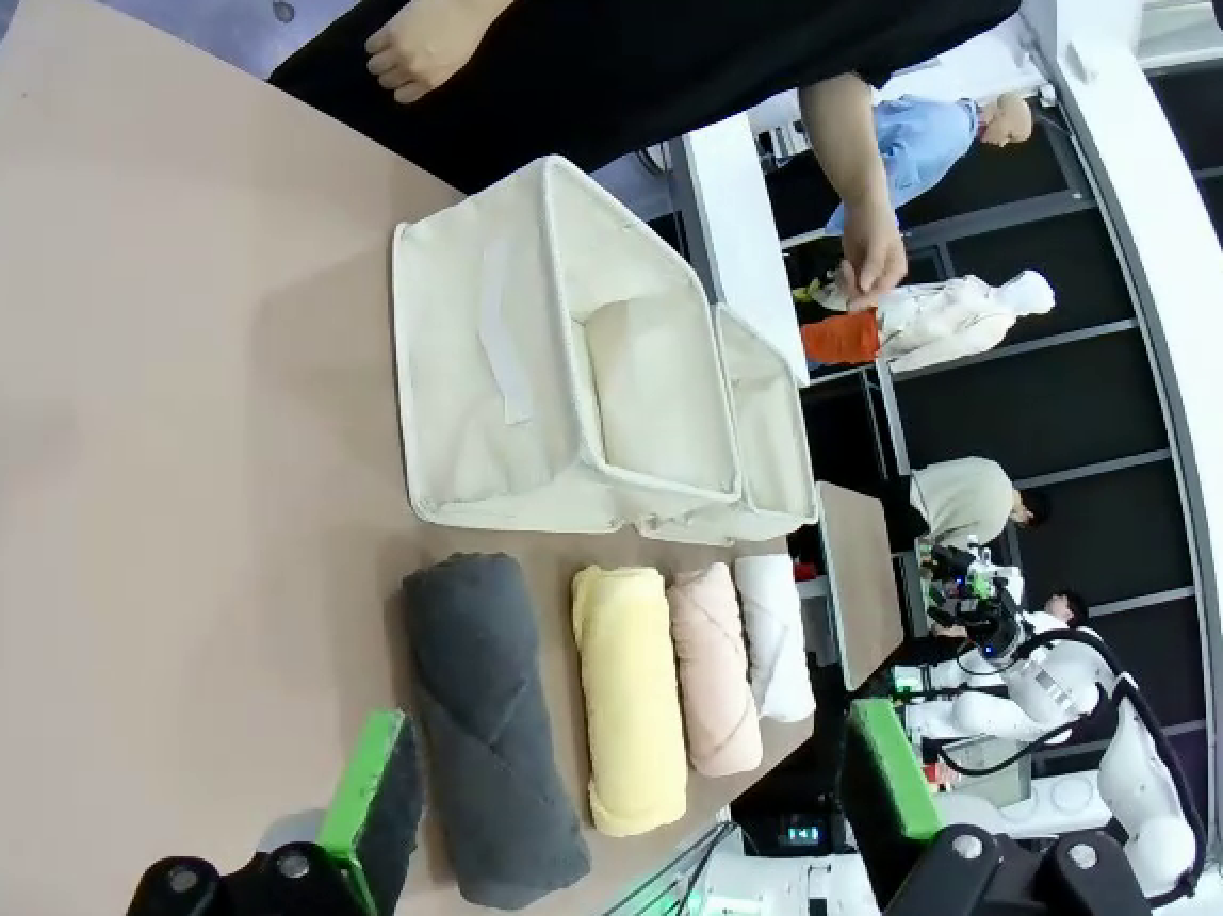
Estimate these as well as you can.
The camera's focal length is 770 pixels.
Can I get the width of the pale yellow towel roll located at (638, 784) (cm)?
7.1 centimetres
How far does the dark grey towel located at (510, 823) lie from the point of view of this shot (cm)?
40.8 centimetres
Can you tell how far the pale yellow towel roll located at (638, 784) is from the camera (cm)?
56.8 centimetres
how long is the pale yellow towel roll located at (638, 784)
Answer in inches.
8.2 inches
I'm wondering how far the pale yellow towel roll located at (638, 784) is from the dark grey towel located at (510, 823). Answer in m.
0.179 metres
